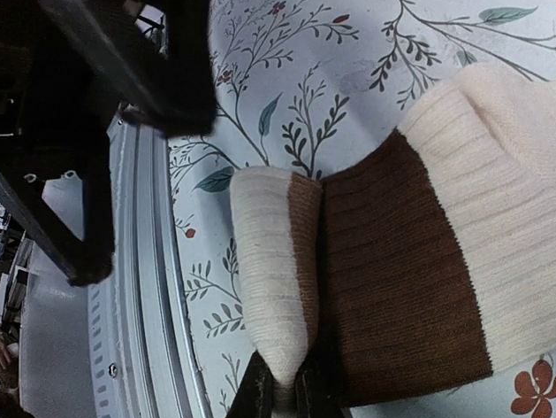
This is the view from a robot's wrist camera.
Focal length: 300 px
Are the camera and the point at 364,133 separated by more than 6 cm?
yep

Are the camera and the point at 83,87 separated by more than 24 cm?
nope

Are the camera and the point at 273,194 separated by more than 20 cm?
nope

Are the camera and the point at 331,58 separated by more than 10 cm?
yep

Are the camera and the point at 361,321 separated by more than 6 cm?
yep

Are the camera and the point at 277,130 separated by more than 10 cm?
yep

